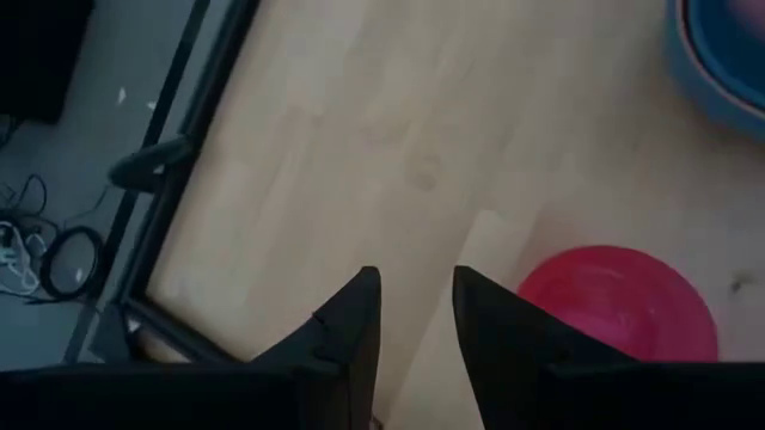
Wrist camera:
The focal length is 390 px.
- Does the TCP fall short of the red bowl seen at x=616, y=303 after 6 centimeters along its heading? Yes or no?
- yes
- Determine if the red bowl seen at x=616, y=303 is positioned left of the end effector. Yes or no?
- no
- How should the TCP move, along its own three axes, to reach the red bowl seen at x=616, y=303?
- right by 15.8 centimeters, then down by 9.9 centimeters, then forward by 14.7 centimeters
